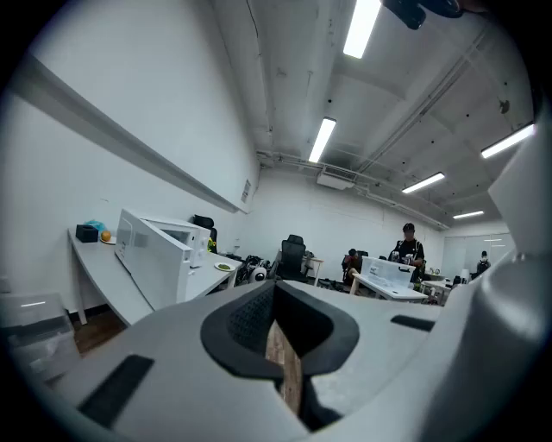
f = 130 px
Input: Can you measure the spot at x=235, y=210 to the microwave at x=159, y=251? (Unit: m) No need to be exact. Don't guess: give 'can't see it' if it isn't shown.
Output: 2.9 metres
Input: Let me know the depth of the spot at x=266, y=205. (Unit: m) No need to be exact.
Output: 3.9 metres
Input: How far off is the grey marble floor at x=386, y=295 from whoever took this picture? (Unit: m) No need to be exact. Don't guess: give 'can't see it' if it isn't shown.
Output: can't see it
